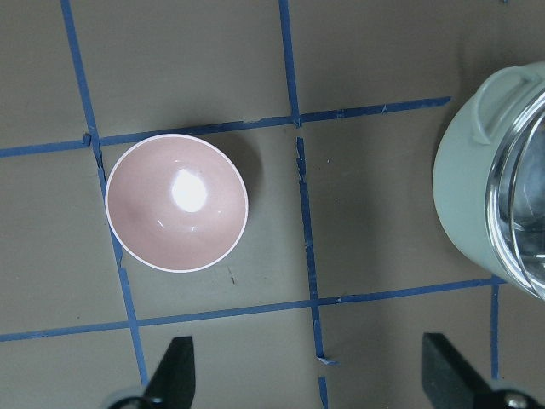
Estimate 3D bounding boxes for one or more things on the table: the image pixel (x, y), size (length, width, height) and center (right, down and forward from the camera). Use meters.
- pink bowl: [174, 203], [0.142, 0.142, 0.067], [-0.102, -0.006, 0.447] m

